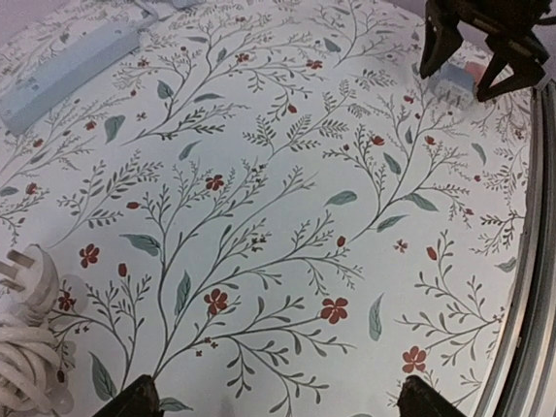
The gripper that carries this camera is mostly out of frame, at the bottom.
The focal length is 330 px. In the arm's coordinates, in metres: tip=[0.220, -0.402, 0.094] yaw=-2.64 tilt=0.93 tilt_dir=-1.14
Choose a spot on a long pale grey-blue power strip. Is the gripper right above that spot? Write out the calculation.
Long pale grey-blue power strip: pixel (66, 72)
Spot straight below the gripper: (264, 395)
Error right in the picture ≈ -0.204 m
Error up in the picture ≈ 0.258 m
Picture right, in the arm's axes = (cos(yaw), sin(yaw)) = (cos(-2.64), sin(-2.64)) = (-0.877, -0.481)
Picture up, in the arm's axes = (-sin(yaw), cos(yaw)) = (0.481, -0.877)
Move = error right × picture right + error up × picture up = -0.204 × (-0.877, -0.481) + 0.258 × (0.481, -0.877) = (0.303, -0.128) m
Goal = tip + move = (0.220, -0.402) + (0.303, -0.128) = (0.523, -0.530) m
Distance to move = √(0.303² + (-0.128)²) = 0.329 m
Lined up (within 0.02 m)? 0.329 ≥ 0.02, so no
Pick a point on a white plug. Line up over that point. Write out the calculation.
White plug: pixel (32, 280)
Spot straight below the gripper: (264, 395)
Error right in the picture ≈ -0.133 m
Error up in the picture ≈ 0.045 m
Picture right, in the arm's axes = (cos(yaw), sin(yaw)) = (cos(-2.64), sin(-2.64)) = (-0.877, -0.481)
Picture up, in the arm's axes = (-sin(yaw), cos(yaw)) = (0.481, -0.877)
Move = error right × picture right + error up × picture up = -0.133 × (-0.877, -0.481) + 0.045 × (0.481, -0.877) = (0.138, 0.025) m
Goal = tip + move = (0.220, -0.402) + (0.138, 0.025) = (0.358, -0.377) m
Distance to move = √(0.138² + 0.025²) = 0.140 m
Lined up already (within 0.02 m)? 0.140 ≥ 0.02, so no
